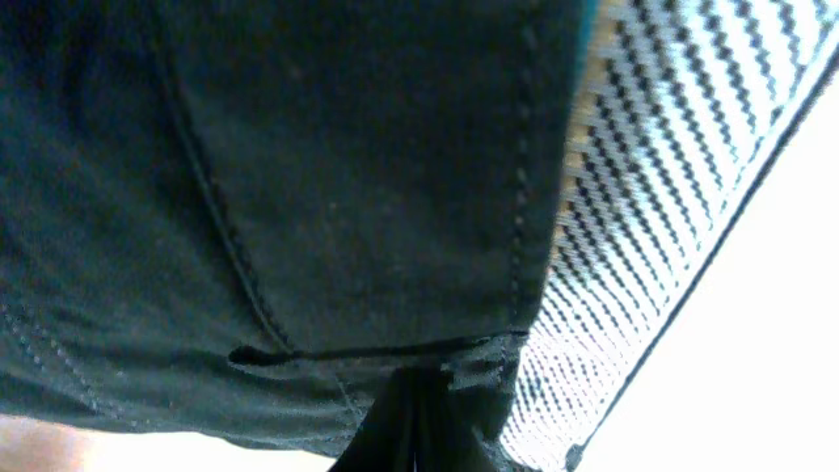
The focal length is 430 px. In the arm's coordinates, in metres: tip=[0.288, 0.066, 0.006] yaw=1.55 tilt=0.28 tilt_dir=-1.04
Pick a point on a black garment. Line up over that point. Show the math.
Black garment: at (281, 159)
Where the gripper would land: (425, 353)
Error right in the image ≈ -0.023 m
Error up in the image ≈ 0.053 m
Image right, in the arm's axes = (cos(yaw), sin(yaw)) = (cos(1.55), sin(1.55)) = (0.021, 1.000)
Image up, in the arm's axes = (-sin(yaw), cos(yaw)) = (-1.000, 0.021)
Move = error right × image right + error up × image up = -0.023 × (0.021, 1.000) + 0.053 × (-1.000, 0.021) = (-0.053, -0.022) m
New position = tip + move = (0.288, 0.066) + (-0.053, -0.022) = (0.235, 0.044) m
Length of the move = √((-0.053)² + (-0.022)²) = 0.057 m
Lined up before moving (within 0.02 m)? 0.057 ≥ 0.02, so no
